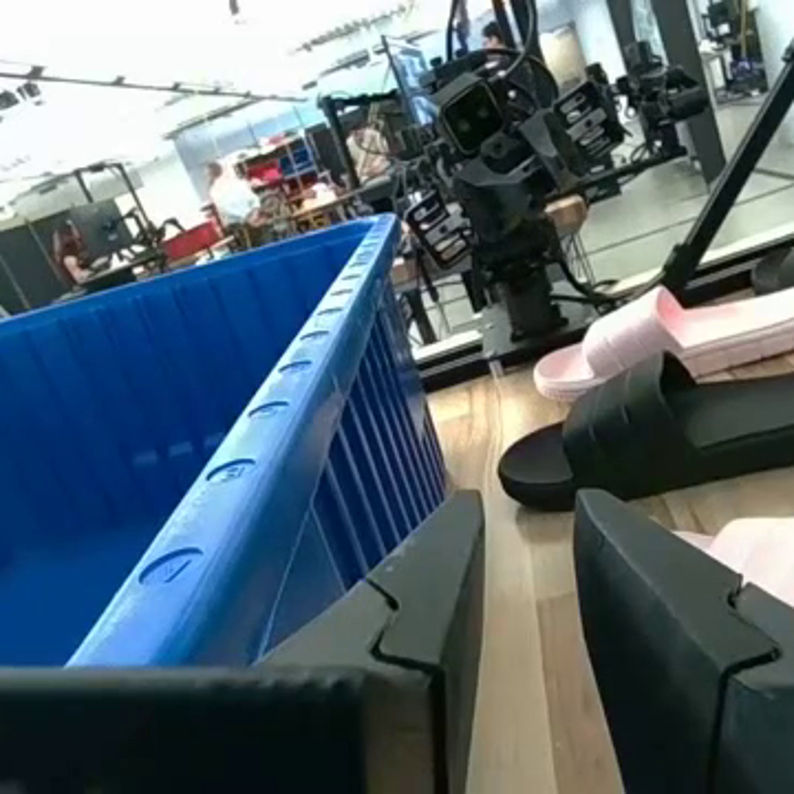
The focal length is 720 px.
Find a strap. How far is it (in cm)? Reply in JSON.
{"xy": [627, 338], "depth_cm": 57.0}
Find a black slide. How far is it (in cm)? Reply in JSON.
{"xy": [660, 433], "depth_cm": 42.9}
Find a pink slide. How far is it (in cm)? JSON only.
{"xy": [720, 338], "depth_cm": 55.8}
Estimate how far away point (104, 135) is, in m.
5.637
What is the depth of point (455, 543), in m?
0.083
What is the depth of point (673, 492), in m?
0.438
